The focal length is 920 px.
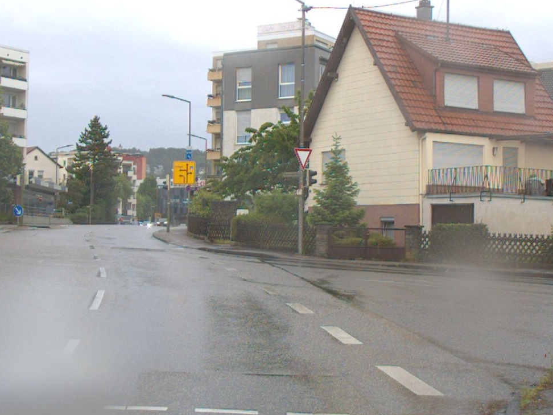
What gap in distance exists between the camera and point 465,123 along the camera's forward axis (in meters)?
34.0

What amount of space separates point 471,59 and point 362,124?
479cm

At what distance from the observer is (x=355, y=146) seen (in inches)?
1431

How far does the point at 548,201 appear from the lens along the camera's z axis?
31615 mm

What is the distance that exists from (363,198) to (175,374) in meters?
27.7

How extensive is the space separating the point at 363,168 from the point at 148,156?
28747 millimetres

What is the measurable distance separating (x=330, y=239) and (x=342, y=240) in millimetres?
431

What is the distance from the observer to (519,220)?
3096 cm

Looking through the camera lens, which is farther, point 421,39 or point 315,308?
point 421,39

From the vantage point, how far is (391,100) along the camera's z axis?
34377 mm

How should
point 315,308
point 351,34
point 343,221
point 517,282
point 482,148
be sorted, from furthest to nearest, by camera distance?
point 351,34 → point 482,148 → point 343,221 → point 517,282 → point 315,308

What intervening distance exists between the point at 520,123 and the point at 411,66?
15.7 ft

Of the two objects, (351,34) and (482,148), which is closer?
(482,148)

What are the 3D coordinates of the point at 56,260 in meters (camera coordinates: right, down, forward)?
(-5.76, 1.33, 23.95)

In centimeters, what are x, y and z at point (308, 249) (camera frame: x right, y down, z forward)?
(110, 137, 3182)

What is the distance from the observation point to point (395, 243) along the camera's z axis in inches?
1263

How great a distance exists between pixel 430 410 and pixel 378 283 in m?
12.7

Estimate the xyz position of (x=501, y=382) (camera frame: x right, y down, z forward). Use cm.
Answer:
(208, 154, 855)

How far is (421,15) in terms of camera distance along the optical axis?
125 feet

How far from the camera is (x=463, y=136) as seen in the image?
3372cm

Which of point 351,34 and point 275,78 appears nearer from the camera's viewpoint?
point 351,34

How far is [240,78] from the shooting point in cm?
6488

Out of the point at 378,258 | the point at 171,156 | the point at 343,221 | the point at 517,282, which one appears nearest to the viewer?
the point at 517,282
